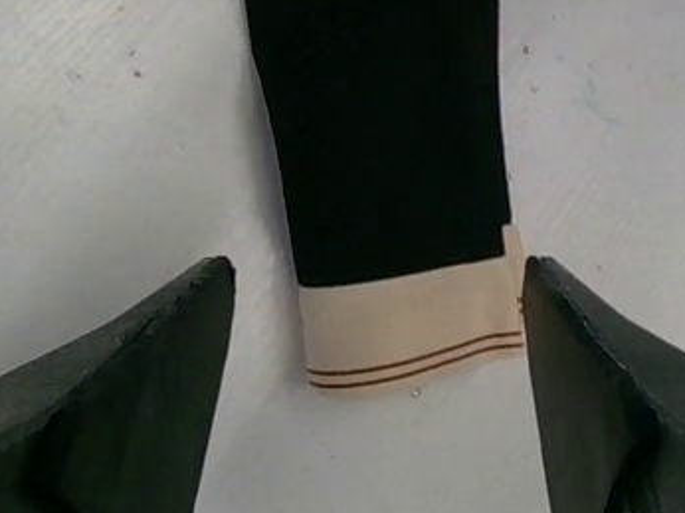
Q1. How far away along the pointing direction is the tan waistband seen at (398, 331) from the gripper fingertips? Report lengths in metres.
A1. 0.044

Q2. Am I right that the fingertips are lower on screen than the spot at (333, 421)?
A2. no

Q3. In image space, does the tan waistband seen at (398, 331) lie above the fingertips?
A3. no

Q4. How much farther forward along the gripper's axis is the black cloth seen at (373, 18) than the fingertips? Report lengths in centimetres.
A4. 12.3

